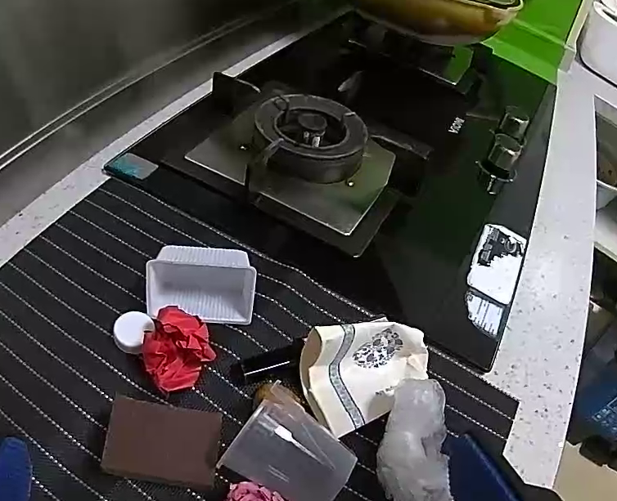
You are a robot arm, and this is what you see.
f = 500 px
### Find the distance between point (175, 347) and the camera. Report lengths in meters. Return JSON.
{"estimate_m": 0.332}

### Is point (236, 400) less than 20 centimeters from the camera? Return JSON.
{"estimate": false}

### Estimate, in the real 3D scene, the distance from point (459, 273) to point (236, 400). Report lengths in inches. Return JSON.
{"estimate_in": 9.6}

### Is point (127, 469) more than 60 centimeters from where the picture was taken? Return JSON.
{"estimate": false}

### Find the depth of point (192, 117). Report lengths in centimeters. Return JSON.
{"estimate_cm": 56.2}

